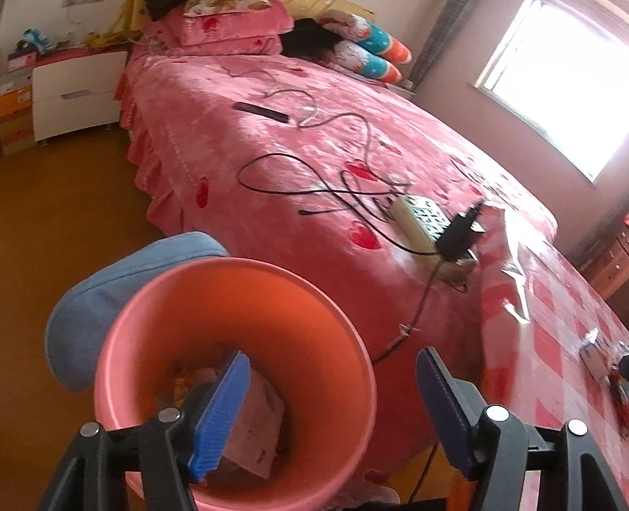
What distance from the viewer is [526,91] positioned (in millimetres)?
1948

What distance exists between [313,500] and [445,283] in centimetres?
33.8

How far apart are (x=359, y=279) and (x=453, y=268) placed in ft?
0.540

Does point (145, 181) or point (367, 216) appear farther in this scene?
point (145, 181)

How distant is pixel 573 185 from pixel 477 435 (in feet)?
9.390

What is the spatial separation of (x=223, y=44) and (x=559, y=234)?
284.9cm

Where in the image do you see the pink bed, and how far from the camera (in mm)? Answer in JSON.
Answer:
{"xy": [215, 142], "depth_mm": 527}

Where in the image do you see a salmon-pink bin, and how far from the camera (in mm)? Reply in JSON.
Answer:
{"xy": [358, 350], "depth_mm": 246}

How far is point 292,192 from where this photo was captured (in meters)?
0.430

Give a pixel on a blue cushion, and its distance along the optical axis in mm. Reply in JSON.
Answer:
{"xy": [108, 295], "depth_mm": 230}

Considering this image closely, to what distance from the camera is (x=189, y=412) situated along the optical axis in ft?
0.243

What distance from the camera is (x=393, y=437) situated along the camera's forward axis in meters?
0.286

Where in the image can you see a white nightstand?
[77, 91]

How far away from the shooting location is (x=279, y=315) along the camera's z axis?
29.5 cm

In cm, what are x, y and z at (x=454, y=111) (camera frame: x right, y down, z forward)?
(133.0, -143.1, 244.3)

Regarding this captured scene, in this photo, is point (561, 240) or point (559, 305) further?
point (561, 240)

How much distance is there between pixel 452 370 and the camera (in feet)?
0.957

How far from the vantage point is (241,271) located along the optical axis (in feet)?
0.873

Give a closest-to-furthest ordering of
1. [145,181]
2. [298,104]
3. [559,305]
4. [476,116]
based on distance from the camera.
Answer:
[559,305] → [145,181] → [298,104] → [476,116]

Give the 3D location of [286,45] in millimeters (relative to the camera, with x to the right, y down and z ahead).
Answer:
(-207, -1385, 1609)

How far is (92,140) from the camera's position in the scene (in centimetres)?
112.7

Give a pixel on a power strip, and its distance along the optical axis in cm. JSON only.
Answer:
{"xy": [422, 215], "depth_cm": 47.8}

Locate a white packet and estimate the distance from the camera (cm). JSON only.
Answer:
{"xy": [258, 422], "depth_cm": 29.2}
